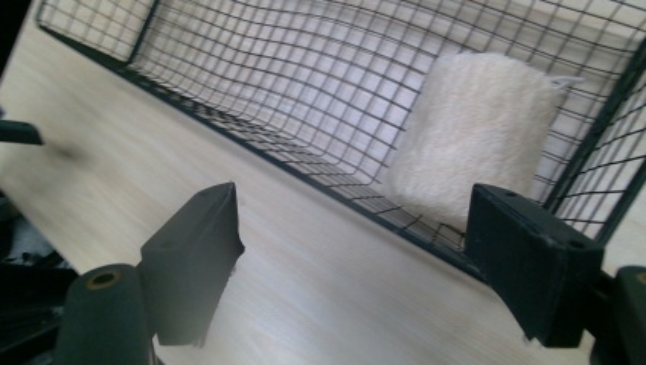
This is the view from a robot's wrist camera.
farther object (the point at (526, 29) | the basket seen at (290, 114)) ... basket seen at (290, 114)
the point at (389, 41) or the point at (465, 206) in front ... point at (465, 206)
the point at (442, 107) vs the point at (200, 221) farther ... point at (442, 107)
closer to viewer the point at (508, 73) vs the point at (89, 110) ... point at (508, 73)
